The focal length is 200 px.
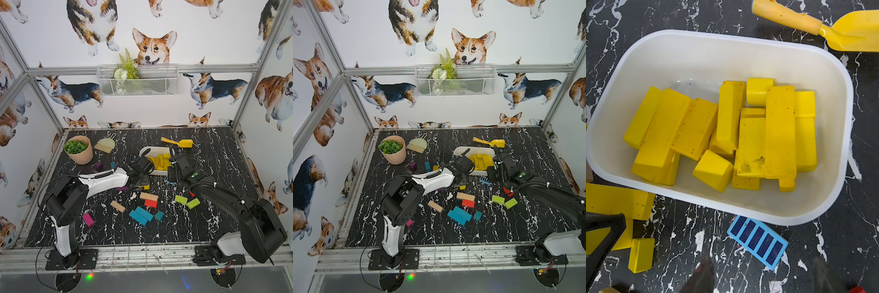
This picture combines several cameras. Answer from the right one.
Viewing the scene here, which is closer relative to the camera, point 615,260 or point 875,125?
point 875,125

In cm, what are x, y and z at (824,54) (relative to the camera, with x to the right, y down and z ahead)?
(9.0, -8.4, 18.5)

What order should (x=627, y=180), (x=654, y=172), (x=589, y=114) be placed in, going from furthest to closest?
(x=589, y=114) > (x=654, y=172) > (x=627, y=180)

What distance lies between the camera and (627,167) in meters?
0.223

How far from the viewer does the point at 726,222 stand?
22.0cm

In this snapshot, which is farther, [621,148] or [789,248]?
[621,148]

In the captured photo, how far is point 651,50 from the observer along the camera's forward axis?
0.814 ft

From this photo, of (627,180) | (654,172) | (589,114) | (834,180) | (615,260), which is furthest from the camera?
(589,114)

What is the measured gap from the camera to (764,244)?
0.623 feet

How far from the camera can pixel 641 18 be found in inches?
14.15

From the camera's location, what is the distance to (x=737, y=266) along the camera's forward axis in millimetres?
202

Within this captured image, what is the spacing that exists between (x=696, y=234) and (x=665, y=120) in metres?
0.119

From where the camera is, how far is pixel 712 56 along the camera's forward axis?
0.245 m

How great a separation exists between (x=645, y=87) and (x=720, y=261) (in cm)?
20.6

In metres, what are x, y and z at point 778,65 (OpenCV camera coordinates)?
(0.053, -0.084, 0.221)

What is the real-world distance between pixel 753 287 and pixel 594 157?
19.1 cm

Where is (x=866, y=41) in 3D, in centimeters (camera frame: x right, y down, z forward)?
(17.3, -12.6, 23.5)

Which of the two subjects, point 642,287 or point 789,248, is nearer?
point 789,248

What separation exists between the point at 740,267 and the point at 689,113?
16.0cm

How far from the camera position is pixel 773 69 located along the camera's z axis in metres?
0.228

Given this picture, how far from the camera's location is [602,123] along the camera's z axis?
0.224 meters

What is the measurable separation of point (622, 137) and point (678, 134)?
0.212 ft

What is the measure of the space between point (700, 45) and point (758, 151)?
0.131 m
